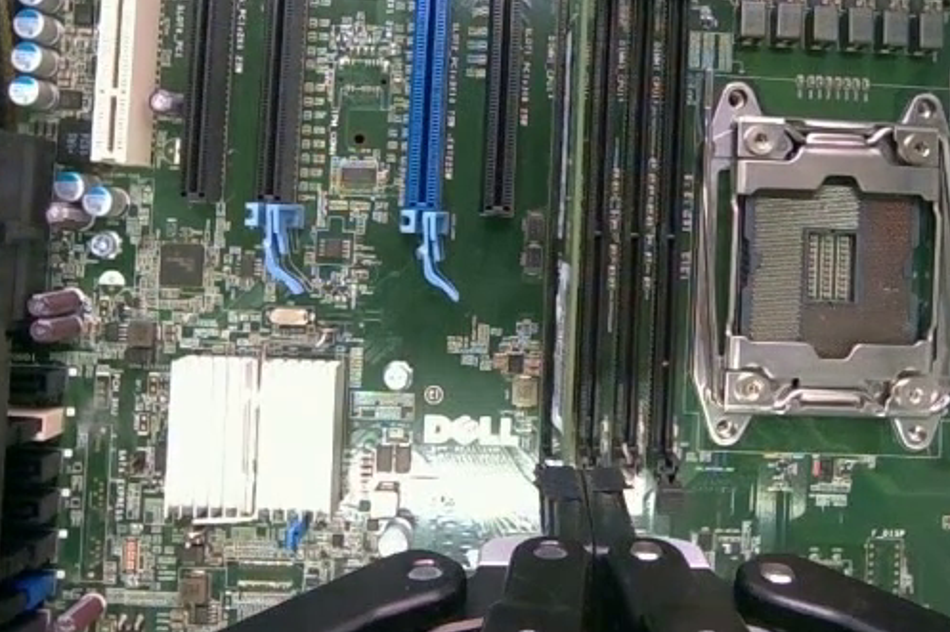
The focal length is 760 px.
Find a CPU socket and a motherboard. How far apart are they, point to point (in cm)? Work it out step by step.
CPU socket: pixel (834, 306), depth ≈ 21.5 cm
Motherboard: pixel (582, 105), depth ≈ 21.4 cm
Offset across the image ≈ 9.2 cm
Depth offset = 21.5 - 21.4 = 0.1 cm
Straight-line distance = √(offset across the image² + depth offset²) = √(9.2² + 0.1²) = 9.2 cm
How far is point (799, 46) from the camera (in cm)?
21.9
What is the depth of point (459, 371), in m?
0.212
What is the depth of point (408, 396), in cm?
21.1
